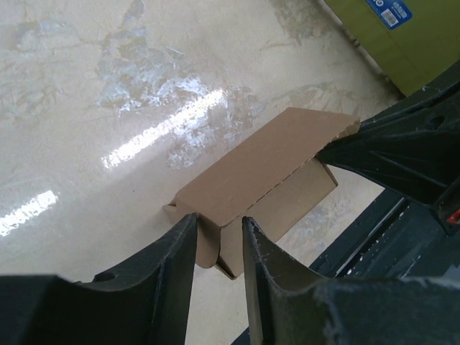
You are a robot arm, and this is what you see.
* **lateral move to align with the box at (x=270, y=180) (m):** 0.028 right
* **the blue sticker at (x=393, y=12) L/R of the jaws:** right
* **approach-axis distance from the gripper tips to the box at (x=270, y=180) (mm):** 19
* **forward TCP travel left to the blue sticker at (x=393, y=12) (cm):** 23.3
